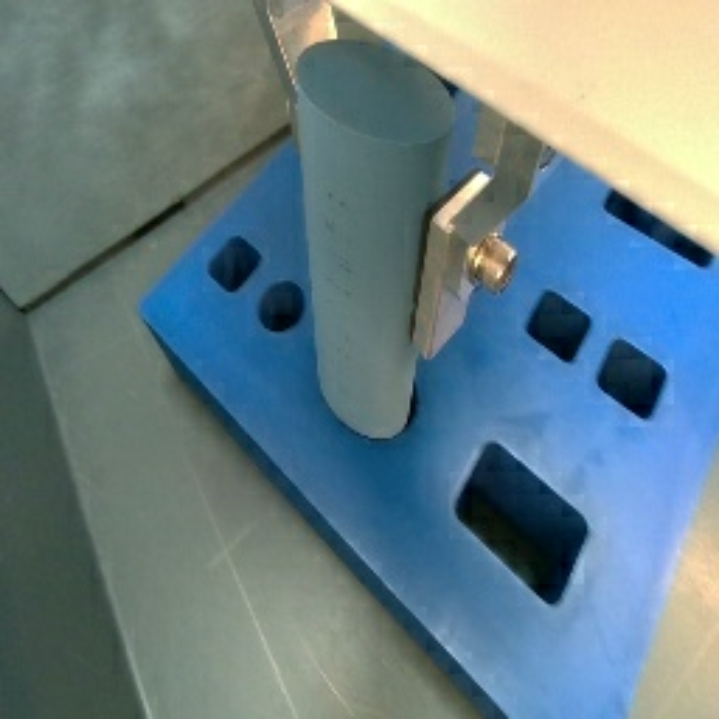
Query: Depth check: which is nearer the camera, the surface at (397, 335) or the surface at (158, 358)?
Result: surface at (397, 335)
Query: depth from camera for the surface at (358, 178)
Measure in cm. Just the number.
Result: 9.6
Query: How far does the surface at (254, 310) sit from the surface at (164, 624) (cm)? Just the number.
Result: 11.6
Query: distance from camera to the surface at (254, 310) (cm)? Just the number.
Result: 20.6
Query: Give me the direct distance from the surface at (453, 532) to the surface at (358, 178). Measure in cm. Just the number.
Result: 10.7
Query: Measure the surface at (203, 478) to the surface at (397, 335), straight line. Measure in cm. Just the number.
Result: 14.0
